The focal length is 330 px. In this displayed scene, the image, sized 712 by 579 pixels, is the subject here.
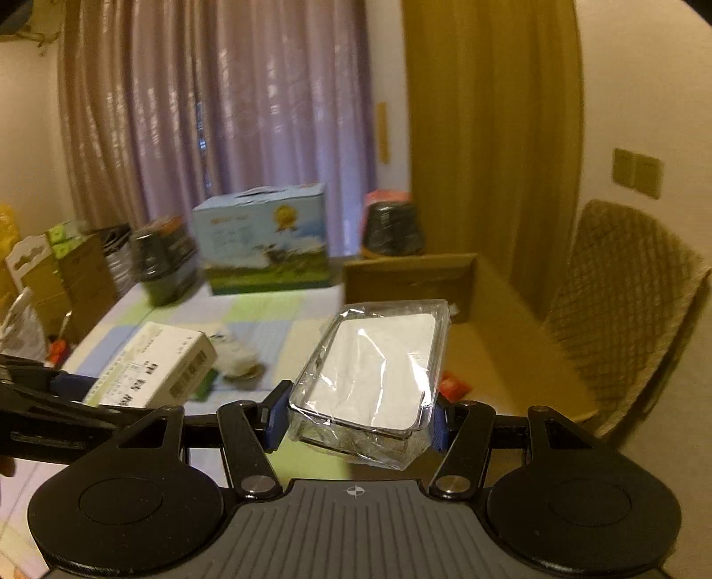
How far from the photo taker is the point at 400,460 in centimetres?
11.2

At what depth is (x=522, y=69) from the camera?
592 mm

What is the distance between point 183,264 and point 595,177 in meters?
1.073

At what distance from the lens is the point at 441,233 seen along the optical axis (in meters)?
0.819

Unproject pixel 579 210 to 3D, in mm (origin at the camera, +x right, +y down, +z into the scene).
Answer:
(655, -279, 766)

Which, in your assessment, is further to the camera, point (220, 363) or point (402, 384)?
point (220, 363)

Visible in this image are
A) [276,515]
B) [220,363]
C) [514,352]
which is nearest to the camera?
[276,515]

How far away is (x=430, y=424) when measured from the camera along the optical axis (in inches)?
4.25

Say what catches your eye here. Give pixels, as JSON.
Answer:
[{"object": "clear-wrapped packet", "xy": [374, 378]}]

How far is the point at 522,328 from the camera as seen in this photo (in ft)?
1.172

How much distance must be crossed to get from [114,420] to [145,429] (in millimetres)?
87

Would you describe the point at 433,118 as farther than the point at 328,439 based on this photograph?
Yes

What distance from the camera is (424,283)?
1.672 feet

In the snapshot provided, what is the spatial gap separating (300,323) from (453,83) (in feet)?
2.116

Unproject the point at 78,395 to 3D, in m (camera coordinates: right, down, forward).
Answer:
(-0.196, 0.063, 0.170)

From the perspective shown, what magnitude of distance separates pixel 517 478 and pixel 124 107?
6.353 feet

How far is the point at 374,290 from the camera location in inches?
20.26

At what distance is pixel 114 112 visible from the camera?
116.4 centimetres
